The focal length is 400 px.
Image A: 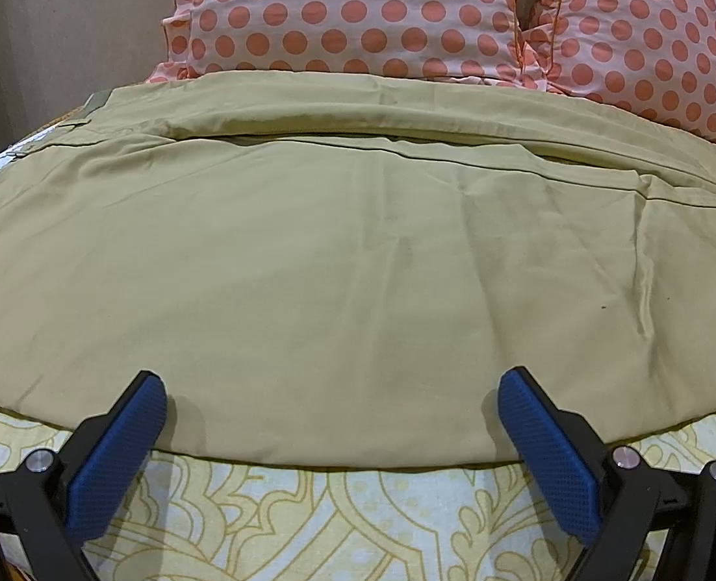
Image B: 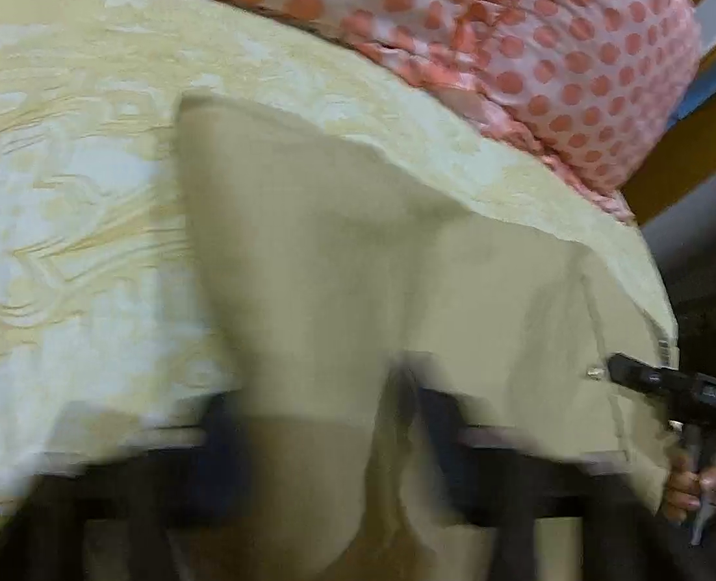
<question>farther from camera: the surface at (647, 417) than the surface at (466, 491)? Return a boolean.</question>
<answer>True</answer>
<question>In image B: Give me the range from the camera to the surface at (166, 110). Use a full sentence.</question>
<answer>The z-distance from the camera to the surface at (166, 110) is 15.0 centimeters.</answer>
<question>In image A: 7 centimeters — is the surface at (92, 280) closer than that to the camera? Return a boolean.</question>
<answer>False</answer>
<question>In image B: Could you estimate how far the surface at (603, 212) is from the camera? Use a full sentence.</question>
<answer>The surface at (603, 212) appears at a camera distance of 52.7 centimeters.</answer>
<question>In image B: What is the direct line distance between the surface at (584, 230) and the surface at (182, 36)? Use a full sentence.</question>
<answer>The straight-line distance between the surface at (584, 230) and the surface at (182, 36) is 43.9 centimeters.</answer>
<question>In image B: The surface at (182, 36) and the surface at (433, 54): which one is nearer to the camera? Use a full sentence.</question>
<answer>Of the two, the surface at (182, 36) and the surface at (433, 54), the one nearest the camera is the surface at (182, 36).</answer>
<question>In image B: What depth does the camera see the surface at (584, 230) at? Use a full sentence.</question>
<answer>In camera coordinates, the surface at (584, 230) has a depth of 40.9 centimeters.</answer>
